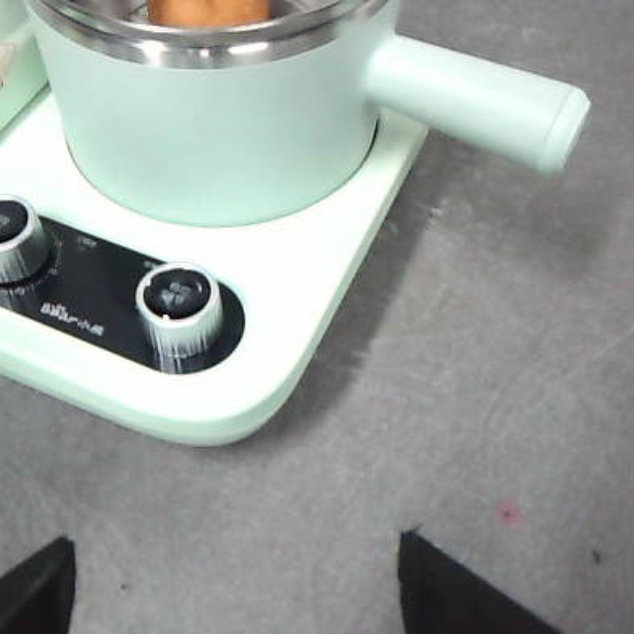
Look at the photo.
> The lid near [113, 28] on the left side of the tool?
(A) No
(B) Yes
(B) Yes
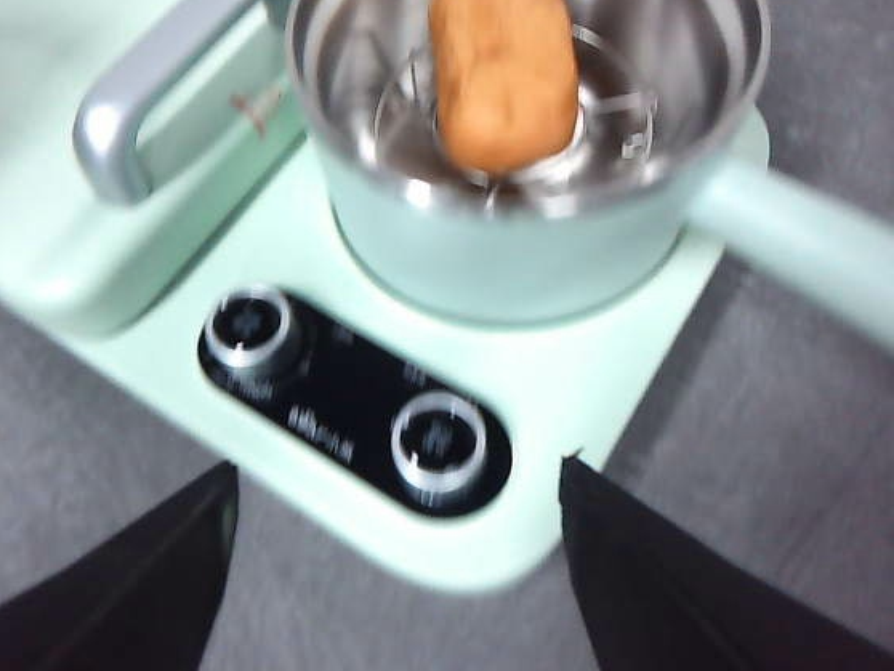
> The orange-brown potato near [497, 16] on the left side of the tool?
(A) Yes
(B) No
(B) No
